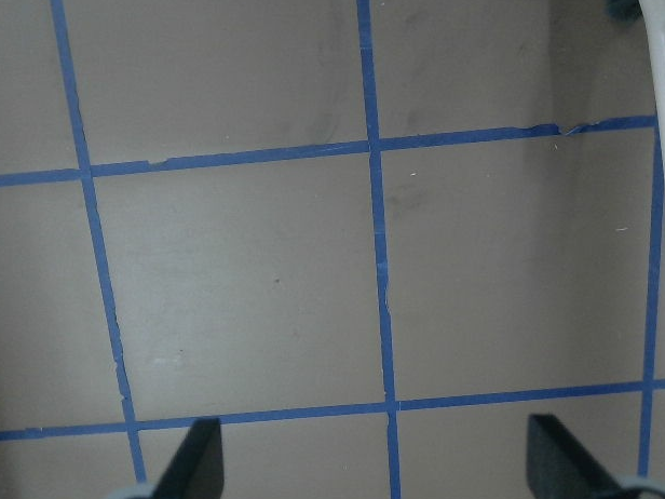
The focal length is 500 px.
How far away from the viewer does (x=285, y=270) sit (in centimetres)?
44.2

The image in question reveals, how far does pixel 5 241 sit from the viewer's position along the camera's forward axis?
44.0 centimetres

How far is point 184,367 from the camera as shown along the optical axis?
0.464m

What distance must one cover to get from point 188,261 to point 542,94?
33.1 centimetres

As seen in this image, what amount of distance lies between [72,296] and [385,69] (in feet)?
1.107

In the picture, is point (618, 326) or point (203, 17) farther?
point (618, 326)

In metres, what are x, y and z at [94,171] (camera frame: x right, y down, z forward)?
(-0.202, -0.066, 0.425)

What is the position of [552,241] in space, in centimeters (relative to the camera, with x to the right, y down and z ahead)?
(19.1, -0.7, 43.1)

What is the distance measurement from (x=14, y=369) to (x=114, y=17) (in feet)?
1.079

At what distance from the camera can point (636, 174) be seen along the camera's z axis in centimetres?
41.7

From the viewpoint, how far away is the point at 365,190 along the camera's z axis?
0.425 meters

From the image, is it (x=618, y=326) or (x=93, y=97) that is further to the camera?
(x=618, y=326)

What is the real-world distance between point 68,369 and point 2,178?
18.0cm

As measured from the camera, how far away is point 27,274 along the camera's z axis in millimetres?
447

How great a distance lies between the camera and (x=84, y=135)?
1.370 feet

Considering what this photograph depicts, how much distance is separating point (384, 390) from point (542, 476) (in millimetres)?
338

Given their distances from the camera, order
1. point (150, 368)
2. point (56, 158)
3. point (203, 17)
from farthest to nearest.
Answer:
point (150, 368) → point (56, 158) → point (203, 17)

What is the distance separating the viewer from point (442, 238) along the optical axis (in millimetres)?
433

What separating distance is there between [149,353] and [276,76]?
273 mm

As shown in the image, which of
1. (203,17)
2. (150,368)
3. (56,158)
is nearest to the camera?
(203,17)

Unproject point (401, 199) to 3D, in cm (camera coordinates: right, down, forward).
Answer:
(5.9, -4.3, 42.6)

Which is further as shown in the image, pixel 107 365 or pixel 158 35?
pixel 107 365

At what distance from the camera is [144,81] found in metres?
0.407
